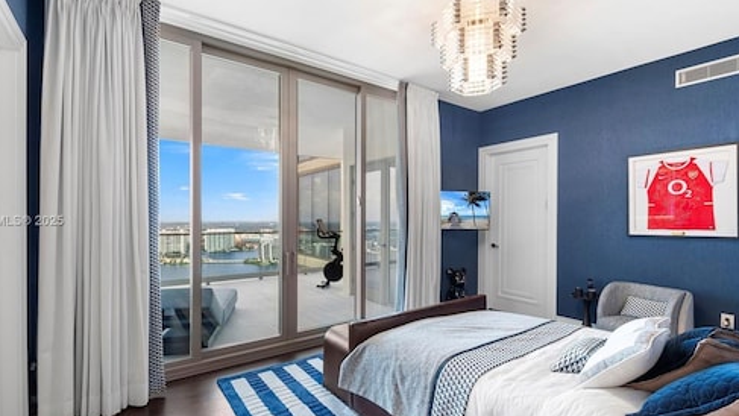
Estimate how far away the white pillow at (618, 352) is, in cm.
147.4
